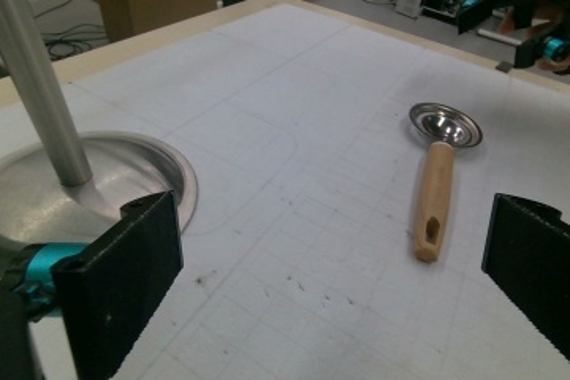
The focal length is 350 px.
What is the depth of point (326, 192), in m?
0.267
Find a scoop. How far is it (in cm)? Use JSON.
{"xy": [440, 122], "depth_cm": 34.6}
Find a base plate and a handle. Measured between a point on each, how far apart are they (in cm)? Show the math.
Base plate: at (21, 211), depth ≈ 20.9 cm
Handle: at (436, 181), depth ≈ 26.6 cm
Difference across the image ≈ 27.7 cm
Depth difference = 26.6 - 20.9 = 5.7 cm
Straight-line distance = sqrt(difference across the image^2 + depth difference^2) = sqrt(27.7^2 + 5.7^2) = 28.3 cm
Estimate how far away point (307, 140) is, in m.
0.313
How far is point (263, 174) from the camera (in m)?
0.271
